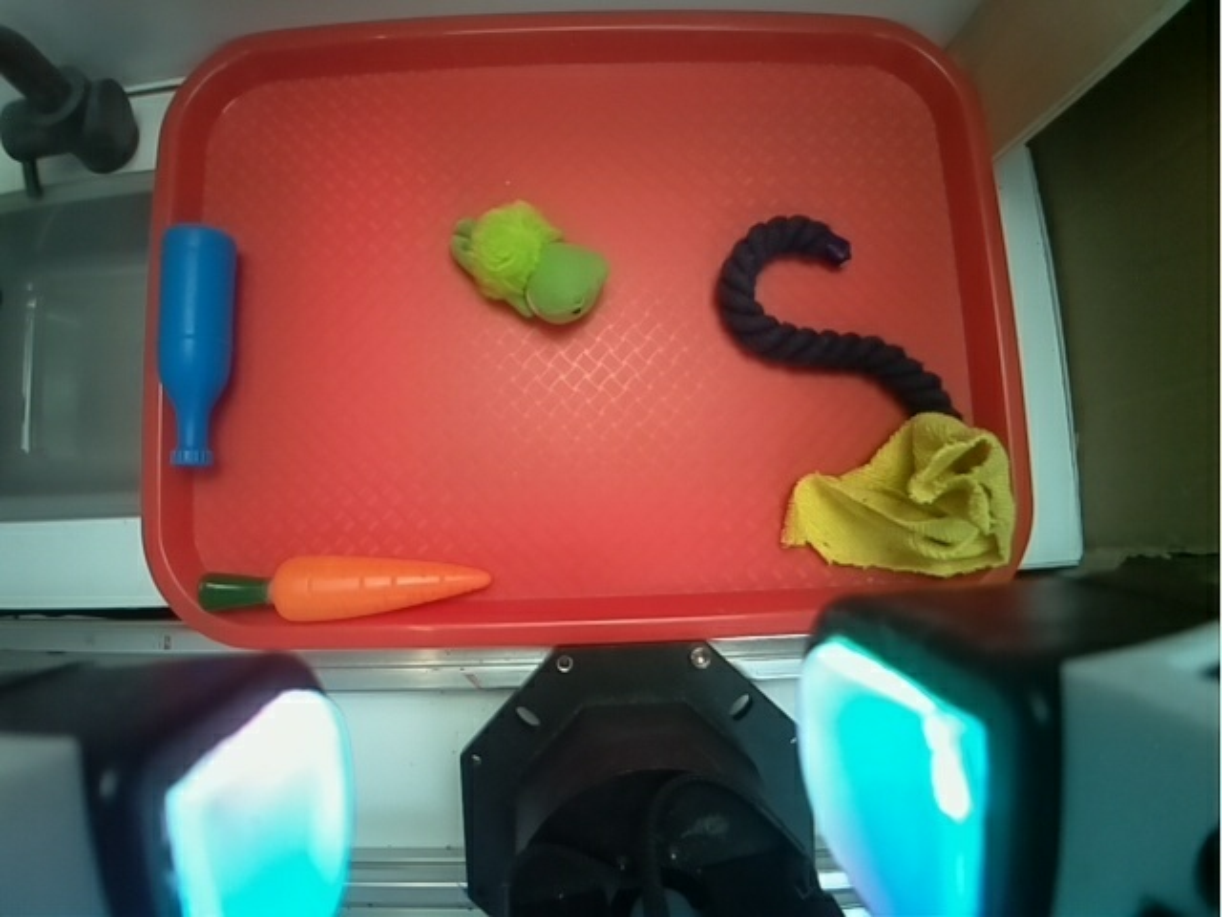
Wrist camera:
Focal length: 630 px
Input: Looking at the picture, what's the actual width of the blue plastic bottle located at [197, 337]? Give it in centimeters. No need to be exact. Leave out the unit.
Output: 3
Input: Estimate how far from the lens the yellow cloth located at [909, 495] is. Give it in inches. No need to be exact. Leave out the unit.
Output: 11
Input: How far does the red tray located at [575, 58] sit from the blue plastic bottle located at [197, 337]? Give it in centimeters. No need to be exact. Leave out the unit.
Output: 23
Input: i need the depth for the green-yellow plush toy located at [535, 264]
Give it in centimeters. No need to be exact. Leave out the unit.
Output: 29
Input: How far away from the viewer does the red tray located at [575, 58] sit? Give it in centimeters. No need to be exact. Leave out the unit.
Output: 31
